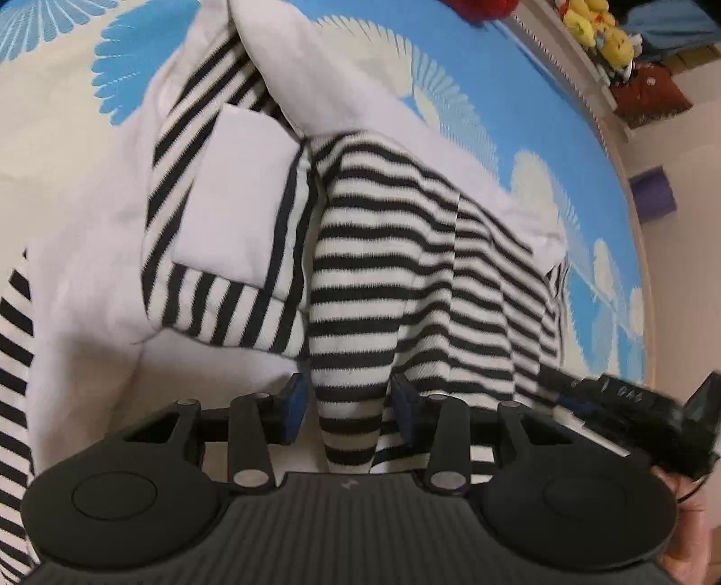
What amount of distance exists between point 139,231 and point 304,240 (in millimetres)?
86

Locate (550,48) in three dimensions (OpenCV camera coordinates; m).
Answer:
(0.661, -0.854, 0.734)

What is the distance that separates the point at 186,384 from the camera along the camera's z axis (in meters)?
0.13

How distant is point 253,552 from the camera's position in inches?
1.55

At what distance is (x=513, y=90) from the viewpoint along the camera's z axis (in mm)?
424

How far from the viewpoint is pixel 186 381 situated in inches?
5.20

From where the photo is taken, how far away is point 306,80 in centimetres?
16.1

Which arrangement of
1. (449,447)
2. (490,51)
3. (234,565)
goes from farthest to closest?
(490,51)
(449,447)
(234,565)

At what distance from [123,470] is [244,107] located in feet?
0.61

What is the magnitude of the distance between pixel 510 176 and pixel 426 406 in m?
0.33

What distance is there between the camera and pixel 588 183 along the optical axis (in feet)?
1.83

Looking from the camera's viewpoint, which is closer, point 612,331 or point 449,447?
point 449,447

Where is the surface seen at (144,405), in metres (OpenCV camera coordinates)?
(-0.092, 0.046, 0.119)

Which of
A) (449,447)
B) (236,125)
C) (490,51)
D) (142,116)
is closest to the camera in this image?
(449,447)

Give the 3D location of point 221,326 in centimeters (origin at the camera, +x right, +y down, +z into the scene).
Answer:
(-6.1, 1.2, 14.5)

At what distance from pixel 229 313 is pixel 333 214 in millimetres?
68

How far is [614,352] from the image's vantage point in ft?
1.53

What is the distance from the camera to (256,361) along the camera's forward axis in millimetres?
152

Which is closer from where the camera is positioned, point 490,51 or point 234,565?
point 234,565

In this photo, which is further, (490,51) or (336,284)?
(490,51)

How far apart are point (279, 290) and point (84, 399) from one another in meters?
0.11

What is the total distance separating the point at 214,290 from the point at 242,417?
0.08 meters

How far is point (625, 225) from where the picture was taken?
72.7 cm
